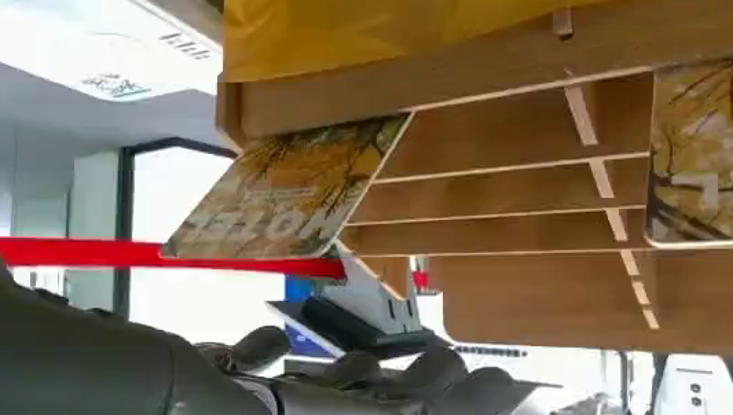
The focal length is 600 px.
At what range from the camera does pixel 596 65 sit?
137 millimetres

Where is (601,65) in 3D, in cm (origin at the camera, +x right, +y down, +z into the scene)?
(5.3, -3.2, 13.6)

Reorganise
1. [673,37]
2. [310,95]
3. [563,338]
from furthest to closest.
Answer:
[563,338] > [310,95] > [673,37]

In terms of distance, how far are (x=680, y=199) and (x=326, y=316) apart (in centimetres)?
139.9

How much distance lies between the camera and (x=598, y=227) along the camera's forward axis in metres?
0.203

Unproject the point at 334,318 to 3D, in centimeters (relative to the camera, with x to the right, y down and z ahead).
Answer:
(-7.9, 27.5, 146.8)

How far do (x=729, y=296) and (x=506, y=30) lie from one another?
6.82 inches

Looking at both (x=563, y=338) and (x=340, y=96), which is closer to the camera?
(x=340, y=96)

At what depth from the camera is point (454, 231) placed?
230 mm

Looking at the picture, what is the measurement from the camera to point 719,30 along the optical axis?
0.126 m

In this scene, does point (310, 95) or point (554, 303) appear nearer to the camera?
point (310, 95)

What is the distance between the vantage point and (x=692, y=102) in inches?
4.72

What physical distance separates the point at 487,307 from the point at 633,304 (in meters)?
0.066

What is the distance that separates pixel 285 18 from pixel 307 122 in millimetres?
34

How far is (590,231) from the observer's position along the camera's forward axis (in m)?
0.204

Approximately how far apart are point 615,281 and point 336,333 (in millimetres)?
1172

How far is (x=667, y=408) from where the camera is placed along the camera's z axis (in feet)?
6.550

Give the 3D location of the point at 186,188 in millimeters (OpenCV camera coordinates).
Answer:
(-1169, -119, 3835)

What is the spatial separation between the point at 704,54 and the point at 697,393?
7.148 ft

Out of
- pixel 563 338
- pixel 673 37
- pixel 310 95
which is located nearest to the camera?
pixel 673 37

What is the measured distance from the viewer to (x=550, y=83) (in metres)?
0.142

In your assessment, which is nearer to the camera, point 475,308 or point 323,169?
point 323,169

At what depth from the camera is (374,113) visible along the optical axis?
166 millimetres
